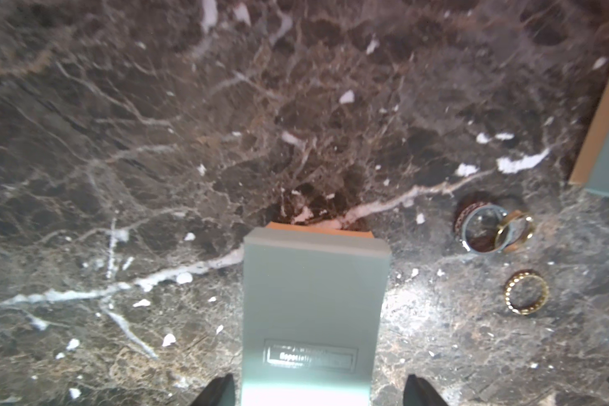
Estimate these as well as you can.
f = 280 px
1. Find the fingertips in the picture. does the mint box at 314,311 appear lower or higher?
Higher.
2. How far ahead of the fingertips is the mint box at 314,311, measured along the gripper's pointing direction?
Roughly 1.3 cm.
